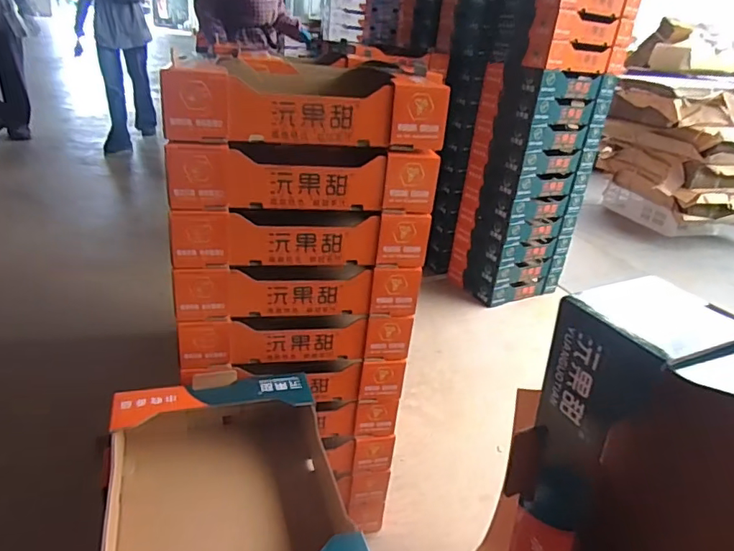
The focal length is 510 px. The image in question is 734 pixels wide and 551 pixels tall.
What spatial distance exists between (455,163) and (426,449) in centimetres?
114.5

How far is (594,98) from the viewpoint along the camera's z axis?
180.3cm

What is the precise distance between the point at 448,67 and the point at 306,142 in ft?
4.731

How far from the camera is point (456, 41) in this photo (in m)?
1.934

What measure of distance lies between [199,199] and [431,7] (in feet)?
5.454

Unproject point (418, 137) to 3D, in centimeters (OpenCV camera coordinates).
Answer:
(7.3, -19.9, 73.8)

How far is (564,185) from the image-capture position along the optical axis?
1997mm

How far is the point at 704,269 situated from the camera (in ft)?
8.046

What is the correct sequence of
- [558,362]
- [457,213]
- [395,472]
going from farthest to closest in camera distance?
[457,213] > [395,472] > [558,362]

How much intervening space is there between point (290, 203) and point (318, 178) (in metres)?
0.056

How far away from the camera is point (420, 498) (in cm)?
122.9

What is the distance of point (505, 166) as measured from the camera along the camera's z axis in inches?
72.64

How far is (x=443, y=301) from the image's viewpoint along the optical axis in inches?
83.73

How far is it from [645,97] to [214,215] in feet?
8.060

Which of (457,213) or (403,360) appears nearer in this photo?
(403,360)

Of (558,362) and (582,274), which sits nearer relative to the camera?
(558,362)

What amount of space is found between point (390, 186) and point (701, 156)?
232.9cm

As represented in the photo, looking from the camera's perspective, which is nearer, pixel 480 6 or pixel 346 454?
pixel 346 454

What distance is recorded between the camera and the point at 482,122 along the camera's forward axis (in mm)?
1915

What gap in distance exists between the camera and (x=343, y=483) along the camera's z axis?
3.399 feet

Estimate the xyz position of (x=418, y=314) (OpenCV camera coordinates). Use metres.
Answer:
(0.200, 0.153, 2.010)

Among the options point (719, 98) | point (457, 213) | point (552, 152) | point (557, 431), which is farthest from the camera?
point (719, 98)

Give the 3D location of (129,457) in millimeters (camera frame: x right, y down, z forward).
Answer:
(-357, 273, 773)
